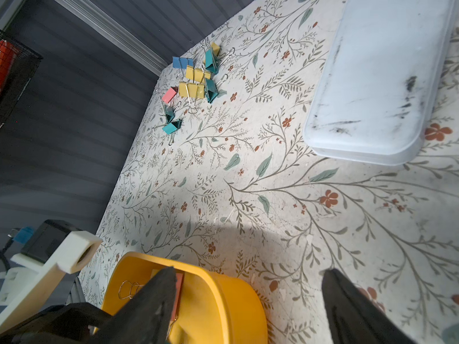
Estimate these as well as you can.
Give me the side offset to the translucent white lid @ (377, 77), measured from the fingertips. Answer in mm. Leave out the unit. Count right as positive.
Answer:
+100
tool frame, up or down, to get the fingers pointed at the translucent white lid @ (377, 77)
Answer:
up
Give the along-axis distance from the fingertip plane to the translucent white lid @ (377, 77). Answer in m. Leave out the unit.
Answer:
0.106
